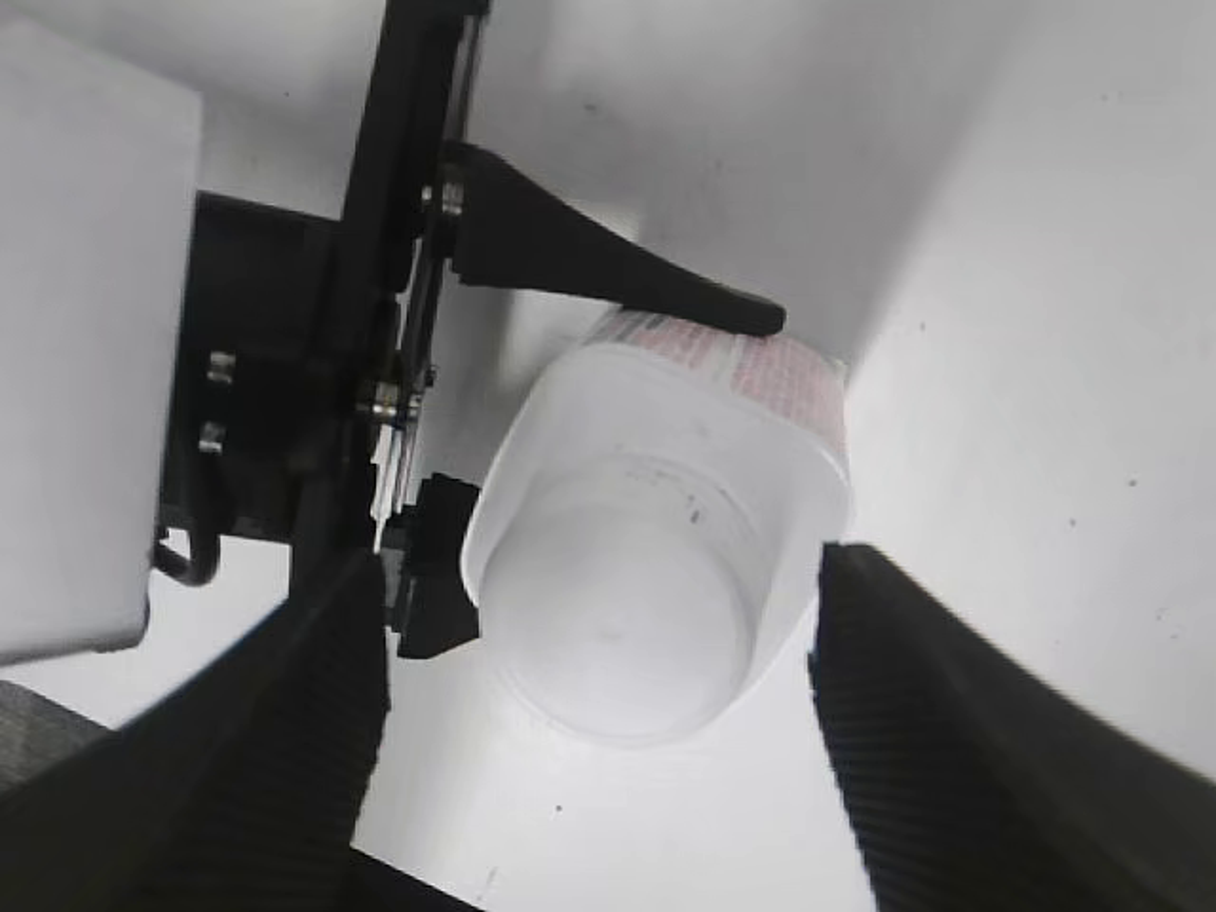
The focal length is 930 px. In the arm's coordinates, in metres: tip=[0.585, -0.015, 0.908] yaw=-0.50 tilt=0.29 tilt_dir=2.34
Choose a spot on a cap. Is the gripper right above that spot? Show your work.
Cap: at (618, 618)
Where the gripper would land: (603, 616)
Gap right in the image ~ 0.003 m
Gap up in the image ~ 0.001 m
Image right, in the arm's axes = (cos(yaw), sin(yaw)) = (cos(-0.50), sin(-0.50)) = (0.878, -0.479)
Image up, in the arm's axes = (-sin(yaw), cos(yaw)) = (0.479, 0.878)
Move = gap right * image right + gap up * image up = 0.003 * (0.878, -0.479) + 0.001 * (0.479, 0.878) = (0.003, -0.001) m
Goal = tip + move = (0.585, -0.015) + (0.003, -0.001) = (0.588, -0.016) m
Distance to move = sqrt(0.003**2 + (-0.001)**2) = 0.003 m
Lined up (within 0.02 m)? 0.003 < 0.02, so yes
